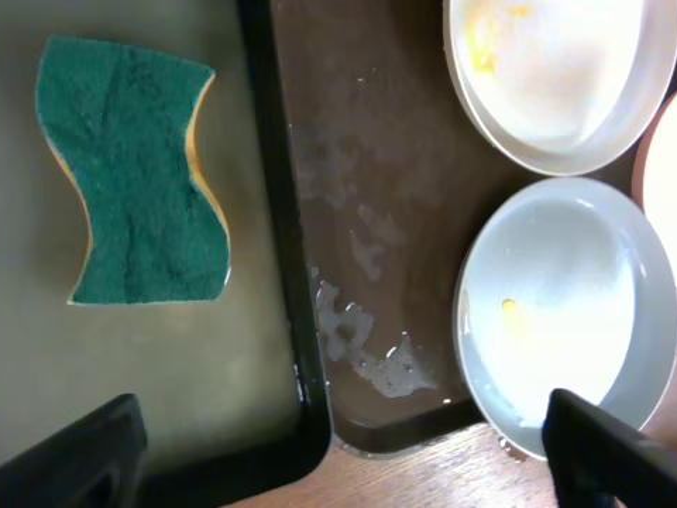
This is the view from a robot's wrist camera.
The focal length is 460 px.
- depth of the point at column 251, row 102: 246 millimetres
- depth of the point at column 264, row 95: 240 millimetres
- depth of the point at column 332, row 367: 271 millimetres
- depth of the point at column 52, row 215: 220 millimetres
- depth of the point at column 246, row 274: 252 millimetres
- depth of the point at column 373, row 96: 272 millimetres
